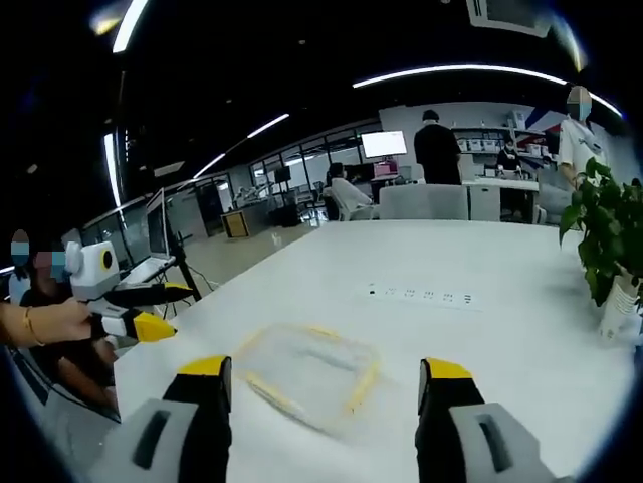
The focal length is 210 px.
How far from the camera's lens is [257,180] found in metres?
5.37

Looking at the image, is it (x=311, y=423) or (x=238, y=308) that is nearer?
(x=311, y=423)

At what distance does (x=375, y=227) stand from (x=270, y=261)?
1.552 feet

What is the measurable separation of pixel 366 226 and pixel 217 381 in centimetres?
94.4

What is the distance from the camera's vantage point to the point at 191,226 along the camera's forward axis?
510.3 cm

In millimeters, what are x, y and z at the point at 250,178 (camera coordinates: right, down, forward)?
(-2025, -2276, 5386)

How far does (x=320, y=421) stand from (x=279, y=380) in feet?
0.32

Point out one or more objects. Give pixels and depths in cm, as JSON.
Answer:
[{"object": "power strip", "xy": [419, 295], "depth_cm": 40.4}, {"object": "container", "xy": [309, 367], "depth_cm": 29.8}]

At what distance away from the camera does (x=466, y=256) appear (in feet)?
1.62

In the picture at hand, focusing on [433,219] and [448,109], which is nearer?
[433,219]

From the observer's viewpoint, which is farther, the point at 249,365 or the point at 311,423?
the point at 249,365

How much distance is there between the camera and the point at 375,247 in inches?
27.65

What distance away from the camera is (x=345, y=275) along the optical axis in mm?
560

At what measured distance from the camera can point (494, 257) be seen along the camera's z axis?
0.45 m

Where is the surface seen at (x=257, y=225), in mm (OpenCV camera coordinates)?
(-1526, -792, 4751)

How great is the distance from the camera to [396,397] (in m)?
0.21

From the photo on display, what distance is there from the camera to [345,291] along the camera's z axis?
0.49 metres

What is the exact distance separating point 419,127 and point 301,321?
16.188 ft
